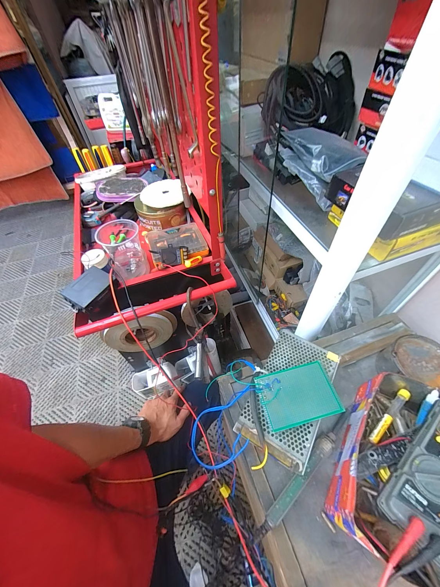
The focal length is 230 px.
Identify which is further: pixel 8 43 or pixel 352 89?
pixel 8 43

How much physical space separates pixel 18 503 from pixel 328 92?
994 mm

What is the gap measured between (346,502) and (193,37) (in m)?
0.630

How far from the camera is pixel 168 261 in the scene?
0.546 meters

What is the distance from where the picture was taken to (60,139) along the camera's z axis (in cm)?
164.4

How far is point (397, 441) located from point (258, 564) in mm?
294

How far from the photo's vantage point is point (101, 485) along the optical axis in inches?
16.44

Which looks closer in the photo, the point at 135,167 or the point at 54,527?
the point at 54,527

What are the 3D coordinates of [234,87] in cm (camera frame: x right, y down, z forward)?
(7.3, -105.7, 116.5)

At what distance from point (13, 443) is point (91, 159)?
0.955 m

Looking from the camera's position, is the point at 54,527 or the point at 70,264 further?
the point at 70,264

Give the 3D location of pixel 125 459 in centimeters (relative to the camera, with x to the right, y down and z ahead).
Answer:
(-19.1, 33.5, 46.0)

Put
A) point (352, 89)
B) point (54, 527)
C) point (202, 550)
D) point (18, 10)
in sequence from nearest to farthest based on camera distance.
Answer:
point (54, 527)
point (352, 89)
point (202, 550)
point (18, 10)

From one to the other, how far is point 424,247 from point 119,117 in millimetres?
1226

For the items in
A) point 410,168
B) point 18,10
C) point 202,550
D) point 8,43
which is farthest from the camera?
point 18,10

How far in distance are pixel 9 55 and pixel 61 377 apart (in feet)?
5.214

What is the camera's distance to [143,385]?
33.31 inches

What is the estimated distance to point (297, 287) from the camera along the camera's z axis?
0.858 metres

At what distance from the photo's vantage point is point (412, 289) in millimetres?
541

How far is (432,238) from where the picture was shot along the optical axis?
15.03 inches

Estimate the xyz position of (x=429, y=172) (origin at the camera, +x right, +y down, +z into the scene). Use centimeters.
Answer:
(30.4, -17.6, 33.1)

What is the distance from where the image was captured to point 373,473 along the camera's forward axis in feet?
1.037

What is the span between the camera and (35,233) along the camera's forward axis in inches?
71.73
